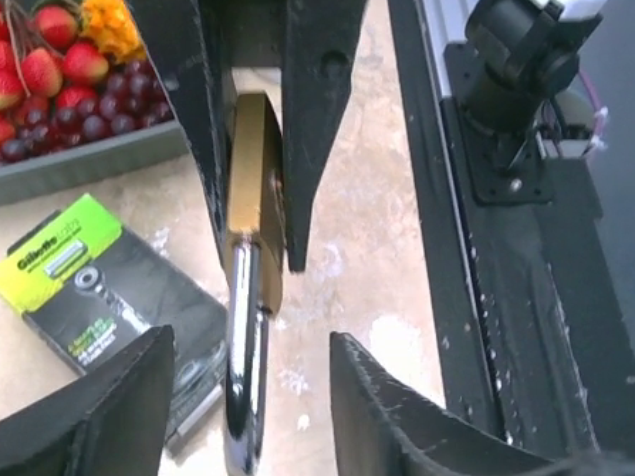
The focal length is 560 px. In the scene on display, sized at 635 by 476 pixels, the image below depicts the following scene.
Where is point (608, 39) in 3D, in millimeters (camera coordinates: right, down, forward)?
(315, -215, 623)

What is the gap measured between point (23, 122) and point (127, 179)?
106 millimetres

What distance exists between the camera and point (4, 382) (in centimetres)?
39.6

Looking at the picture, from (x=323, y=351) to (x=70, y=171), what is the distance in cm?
25.5

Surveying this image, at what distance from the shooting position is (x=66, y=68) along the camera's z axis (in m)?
0.477

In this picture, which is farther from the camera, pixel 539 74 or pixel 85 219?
pixel 539 74

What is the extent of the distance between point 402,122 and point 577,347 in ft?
0.842

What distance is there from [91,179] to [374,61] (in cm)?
31.2

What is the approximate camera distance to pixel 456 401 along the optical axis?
0.423m

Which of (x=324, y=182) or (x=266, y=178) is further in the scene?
(x=324, y=182)

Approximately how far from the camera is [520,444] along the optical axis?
1.336 ft

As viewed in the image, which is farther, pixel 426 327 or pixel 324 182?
pixel 324 182

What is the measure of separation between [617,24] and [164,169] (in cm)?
51.8

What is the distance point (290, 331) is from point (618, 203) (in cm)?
32.0

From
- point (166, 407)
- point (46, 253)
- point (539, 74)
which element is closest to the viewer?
point (166, 407)

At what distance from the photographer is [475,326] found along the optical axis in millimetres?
456

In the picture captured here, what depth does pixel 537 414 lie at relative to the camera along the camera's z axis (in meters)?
0.418

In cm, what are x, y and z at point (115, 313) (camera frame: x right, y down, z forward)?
(-14.1, 5.3, 37.8)

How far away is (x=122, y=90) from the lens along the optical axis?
459 mm

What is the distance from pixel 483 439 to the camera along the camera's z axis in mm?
82

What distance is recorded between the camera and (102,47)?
0.496 meters

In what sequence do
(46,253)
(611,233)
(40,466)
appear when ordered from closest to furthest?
(40,466), (46,253), (611,233)

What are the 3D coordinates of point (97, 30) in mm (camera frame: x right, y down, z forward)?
(-198, -186, 488)
